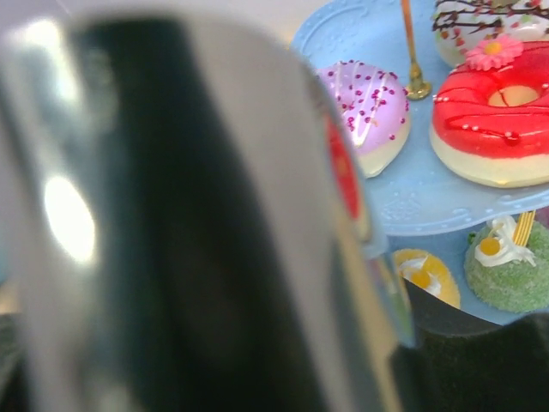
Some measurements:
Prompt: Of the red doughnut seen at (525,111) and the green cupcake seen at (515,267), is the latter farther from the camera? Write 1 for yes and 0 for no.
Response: 1

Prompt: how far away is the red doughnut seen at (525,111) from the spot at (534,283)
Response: 4.2 inches

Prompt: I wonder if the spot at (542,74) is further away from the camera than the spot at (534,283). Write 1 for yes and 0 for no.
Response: 0

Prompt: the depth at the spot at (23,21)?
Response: 21.4 inches

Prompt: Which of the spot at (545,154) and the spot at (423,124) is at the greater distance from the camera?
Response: the spot at (423,124)

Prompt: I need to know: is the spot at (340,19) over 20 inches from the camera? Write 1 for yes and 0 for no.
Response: 0

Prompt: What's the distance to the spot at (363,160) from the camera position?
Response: 6.4 inches

